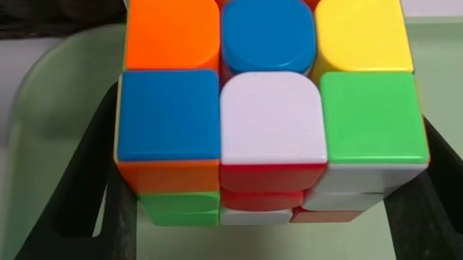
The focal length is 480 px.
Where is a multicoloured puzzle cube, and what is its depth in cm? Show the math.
Pixel: (272, 133)
Opposite edges: (120, 80), (413, 69)
Size in pixels = √((413 − 120)² + (80 − 69)²) = 293 px
Real size ≈ 5.9 cm
Distance from the camera = focal length × real size ÷ size in pixels = 480 × 5.9 ÷ 293 = 9.7 cm
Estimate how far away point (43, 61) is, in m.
0.18
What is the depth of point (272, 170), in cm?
9.3
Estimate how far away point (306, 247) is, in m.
0.16
